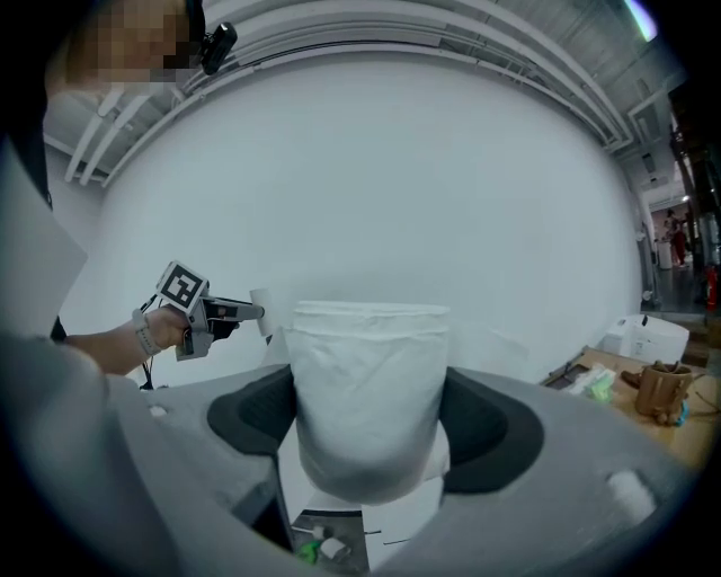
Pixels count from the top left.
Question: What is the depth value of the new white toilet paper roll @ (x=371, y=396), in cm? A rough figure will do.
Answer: Roughly 6cm.

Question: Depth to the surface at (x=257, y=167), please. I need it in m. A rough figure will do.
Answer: Roughly 0.51m.

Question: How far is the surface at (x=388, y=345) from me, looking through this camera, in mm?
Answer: Roughly 62mm.

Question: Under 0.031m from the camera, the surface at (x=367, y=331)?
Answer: Nope.

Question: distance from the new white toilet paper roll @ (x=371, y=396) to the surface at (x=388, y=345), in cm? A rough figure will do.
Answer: Roughly 2cm.

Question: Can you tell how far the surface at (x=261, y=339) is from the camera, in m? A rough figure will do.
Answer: Roughly 0.49m.

